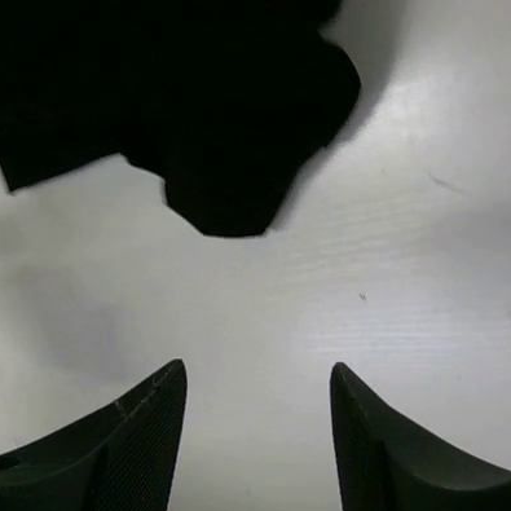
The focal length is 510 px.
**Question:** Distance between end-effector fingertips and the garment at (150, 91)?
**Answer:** 18.2 cm

